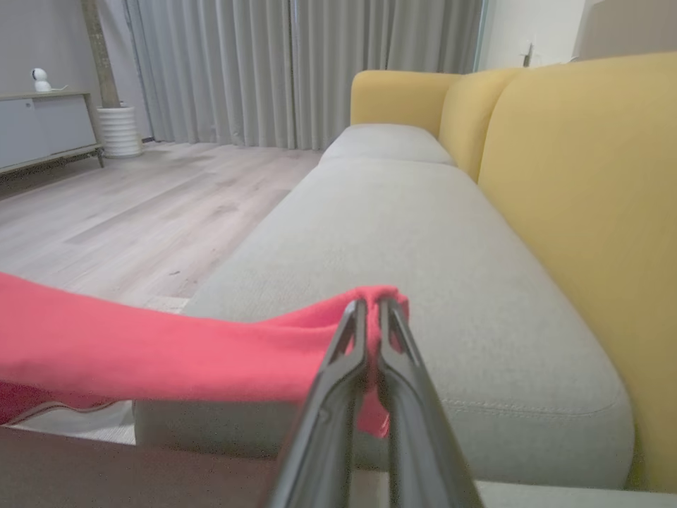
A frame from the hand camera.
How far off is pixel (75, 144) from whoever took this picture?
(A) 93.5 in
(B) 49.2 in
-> (A) 93.5 in
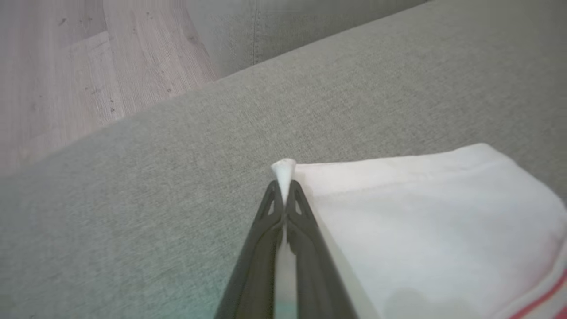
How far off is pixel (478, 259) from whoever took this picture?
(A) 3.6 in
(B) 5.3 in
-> (A) 3.6 in
